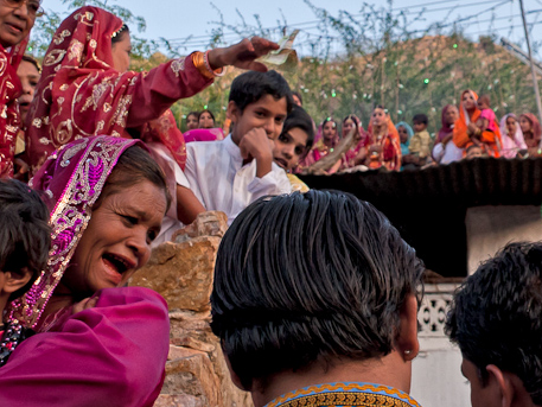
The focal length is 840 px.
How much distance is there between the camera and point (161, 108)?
13.9 ft

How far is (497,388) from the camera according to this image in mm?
2160

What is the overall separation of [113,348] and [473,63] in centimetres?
2305

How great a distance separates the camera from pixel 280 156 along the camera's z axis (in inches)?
238

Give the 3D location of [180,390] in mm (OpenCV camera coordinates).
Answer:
(-349, 737, 3349)

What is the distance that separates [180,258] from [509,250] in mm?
2057

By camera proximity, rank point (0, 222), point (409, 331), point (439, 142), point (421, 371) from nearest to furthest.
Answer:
point (409, 331) → point (0, 222) → point (421, 371) → point (439, 142)

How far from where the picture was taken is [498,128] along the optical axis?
12.1 m

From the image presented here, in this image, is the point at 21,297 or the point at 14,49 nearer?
the point at 21,297

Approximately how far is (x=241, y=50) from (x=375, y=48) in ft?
59.9

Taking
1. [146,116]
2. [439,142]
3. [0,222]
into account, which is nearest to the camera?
[0,222]

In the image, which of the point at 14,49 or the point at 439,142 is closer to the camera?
the point at 14,49

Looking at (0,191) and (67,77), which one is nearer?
(0,191)

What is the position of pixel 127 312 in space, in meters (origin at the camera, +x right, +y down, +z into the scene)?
(-0.34, 0.26, 2.08)

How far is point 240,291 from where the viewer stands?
1.32 meters

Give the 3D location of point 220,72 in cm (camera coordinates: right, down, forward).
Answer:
(-25, -64, 423)

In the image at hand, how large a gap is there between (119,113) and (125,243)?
1848 mm

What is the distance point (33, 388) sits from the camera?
1.87 metres

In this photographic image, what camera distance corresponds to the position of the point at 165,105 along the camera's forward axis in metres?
4.25

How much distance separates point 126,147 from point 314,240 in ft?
4.33

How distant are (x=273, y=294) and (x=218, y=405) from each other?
2533mm

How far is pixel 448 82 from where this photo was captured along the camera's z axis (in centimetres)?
2257

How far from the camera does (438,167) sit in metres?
6.97
